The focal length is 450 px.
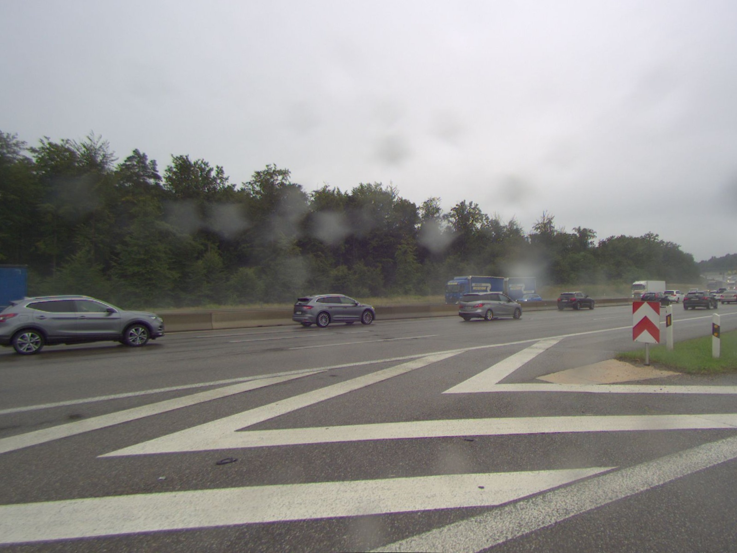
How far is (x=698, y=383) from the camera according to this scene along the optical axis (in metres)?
6.58

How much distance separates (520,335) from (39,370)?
13.5 m

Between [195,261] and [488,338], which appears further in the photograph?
[195,261]

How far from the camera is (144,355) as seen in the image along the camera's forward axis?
11.2 m

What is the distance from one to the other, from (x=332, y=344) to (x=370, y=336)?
8.20 feet

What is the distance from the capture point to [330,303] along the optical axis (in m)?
23.2

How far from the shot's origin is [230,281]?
70.2 metres

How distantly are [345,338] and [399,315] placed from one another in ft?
54.6

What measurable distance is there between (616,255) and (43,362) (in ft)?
48.7

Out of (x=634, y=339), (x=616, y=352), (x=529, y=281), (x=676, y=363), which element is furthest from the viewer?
(x=529, y=281)

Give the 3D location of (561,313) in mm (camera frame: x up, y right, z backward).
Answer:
(-717, 3907, -8956)

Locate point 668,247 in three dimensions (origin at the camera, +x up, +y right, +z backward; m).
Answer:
(0.52, 5.57, -8.11)

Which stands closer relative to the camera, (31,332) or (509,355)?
(509,355)

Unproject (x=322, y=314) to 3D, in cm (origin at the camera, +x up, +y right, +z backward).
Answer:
(-186, -230, -2296)

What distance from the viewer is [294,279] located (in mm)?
75969

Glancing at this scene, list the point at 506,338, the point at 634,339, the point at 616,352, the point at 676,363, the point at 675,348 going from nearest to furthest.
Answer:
the point at 676,363
the point at 616,352
the point at 675,348
the point at 634,339
the point at 506,338

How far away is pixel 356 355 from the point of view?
381 inches

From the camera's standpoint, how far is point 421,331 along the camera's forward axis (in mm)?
15605

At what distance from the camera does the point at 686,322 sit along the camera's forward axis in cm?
792

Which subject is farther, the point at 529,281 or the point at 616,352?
the point at 529,281

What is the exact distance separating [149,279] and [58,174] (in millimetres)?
29663

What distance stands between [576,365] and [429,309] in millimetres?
24703

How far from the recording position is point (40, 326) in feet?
43.3
